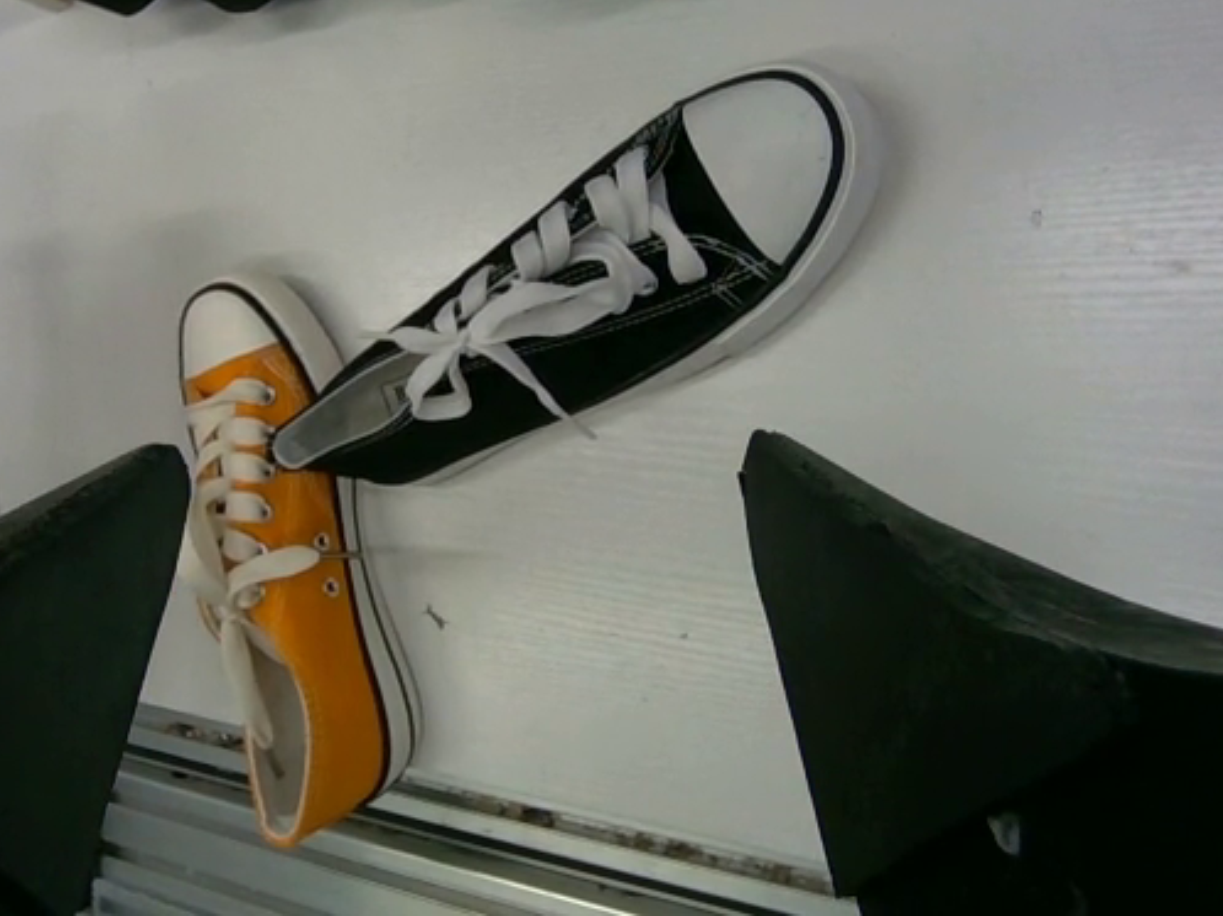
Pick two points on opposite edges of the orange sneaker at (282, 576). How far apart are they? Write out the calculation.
Actual size ≈ 24.1 cm
Edge pixels: (221, 278), (334, 824)
Apparent size = √((334 − 221)² + (824 − 278)²) = 558 px
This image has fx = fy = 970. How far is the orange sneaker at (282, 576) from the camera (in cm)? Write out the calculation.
Distance from the camera = focal length × actual size ÷ apparent size = 970 × 24.1 ÷ 558 = 41.9 cm
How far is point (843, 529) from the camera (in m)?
0.11
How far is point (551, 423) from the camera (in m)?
0.41
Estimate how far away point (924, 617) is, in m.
0.09
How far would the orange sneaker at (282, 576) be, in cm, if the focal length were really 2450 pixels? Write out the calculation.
Distance from the camera = focal length × actual size ÷ apparent size = 2450 × 24.1 ÷ 558 = 105.8 cm
